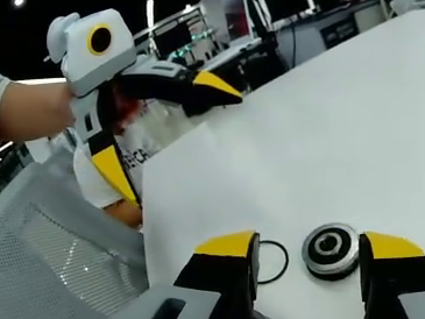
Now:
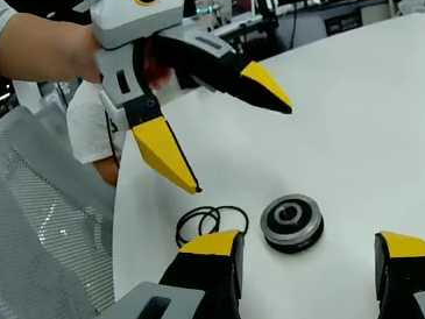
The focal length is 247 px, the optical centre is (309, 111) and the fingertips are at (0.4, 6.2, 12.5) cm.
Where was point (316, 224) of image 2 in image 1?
[356, 249]
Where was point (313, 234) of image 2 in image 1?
[355, 260]
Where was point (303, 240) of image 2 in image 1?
[346, 267]
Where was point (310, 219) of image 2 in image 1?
[350, 246]
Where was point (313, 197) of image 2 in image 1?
[348, 222]
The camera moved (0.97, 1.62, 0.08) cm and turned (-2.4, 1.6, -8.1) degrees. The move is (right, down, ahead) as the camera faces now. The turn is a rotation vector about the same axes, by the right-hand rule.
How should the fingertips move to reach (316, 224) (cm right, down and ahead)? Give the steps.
Match in image 1: (356, 249)
Lens distortion: too large to triangulate
Depth ≈ 14.5 cm
Right of the camera ≈ 0.4 cm
Down from the camera ≈ 7.1 cm
From the fingertips = (right, down, depth) − fingertips = (0.4, 7.1, 14.5) − (0.4, 6.2, 12.5) = (0.0, 0.9, 2.0) cm
Is that point where the fingertips would close? no
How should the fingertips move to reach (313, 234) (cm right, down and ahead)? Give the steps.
Match in image 1: (355, 260)
Lens distortion: too large to triangulate
Depth ≈ 14.2 cm
Right of the camera ≈ 0.3 cm
Down from the camera ≈ 7.8 cm
From the fingertips = (right, down, depth) − fingertips = (0.3, 7.8, 14.2) − (0.4, 6.2, 12.5) = (-0.1, 1.6, 1.7) cm
Is that point where the fingertips would close? no
